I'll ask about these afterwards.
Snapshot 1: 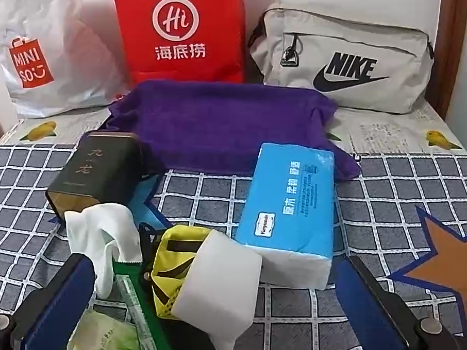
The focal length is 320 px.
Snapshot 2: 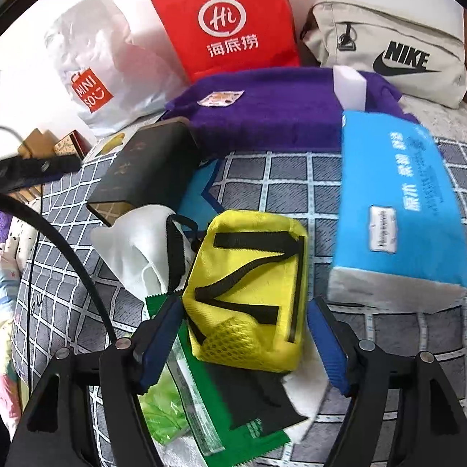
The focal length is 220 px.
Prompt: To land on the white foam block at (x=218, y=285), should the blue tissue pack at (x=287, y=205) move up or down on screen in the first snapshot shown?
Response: down

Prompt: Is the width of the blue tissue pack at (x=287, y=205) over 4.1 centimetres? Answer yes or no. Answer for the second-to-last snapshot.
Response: yes

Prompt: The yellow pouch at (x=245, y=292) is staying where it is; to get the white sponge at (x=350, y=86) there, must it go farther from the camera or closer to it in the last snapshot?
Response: closer

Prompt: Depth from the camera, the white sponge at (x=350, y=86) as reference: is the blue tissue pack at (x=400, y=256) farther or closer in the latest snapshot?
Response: closer

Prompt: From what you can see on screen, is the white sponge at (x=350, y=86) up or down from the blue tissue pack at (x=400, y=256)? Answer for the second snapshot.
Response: up

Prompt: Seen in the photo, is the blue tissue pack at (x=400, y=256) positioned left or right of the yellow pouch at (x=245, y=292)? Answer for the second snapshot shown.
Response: right

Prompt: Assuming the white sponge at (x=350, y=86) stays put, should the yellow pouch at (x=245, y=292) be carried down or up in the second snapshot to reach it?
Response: up

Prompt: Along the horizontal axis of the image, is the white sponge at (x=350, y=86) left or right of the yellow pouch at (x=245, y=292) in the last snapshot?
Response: right

